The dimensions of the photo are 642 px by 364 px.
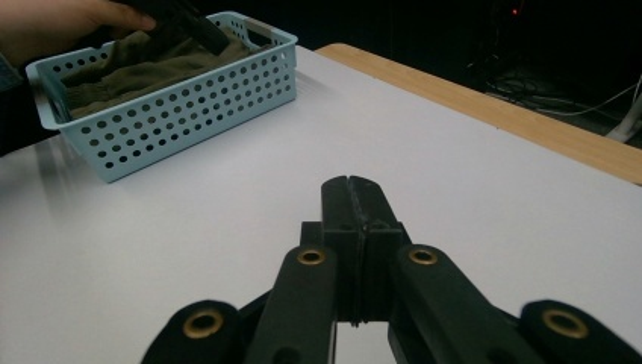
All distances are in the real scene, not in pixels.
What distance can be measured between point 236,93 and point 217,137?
0.061 meters

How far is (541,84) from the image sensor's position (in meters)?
1.738

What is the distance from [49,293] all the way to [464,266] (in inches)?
13.57

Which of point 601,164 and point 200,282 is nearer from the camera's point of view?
point 200,282

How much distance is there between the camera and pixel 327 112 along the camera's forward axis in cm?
44.6

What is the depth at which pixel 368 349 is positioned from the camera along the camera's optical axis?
225 millimetres

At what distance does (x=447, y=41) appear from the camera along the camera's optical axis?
4.912ft

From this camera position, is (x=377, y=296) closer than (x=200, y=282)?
Yes

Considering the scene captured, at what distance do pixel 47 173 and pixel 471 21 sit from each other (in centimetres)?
154.8

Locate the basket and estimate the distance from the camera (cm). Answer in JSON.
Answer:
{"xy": [182, 103], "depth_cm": 37.0}

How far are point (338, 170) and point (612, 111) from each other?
1709 millimetres

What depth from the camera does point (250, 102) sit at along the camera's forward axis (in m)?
0.432

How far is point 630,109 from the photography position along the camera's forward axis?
1311mm

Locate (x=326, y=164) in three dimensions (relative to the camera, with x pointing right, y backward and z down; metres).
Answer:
(0.006, -0.369, -0.019)

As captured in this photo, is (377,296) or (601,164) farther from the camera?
(601,164)

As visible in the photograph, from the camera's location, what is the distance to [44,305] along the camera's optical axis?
0.266 metres

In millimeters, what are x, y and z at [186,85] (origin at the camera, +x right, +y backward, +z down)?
(-147, -361, -106)

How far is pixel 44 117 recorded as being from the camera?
12.53 inches
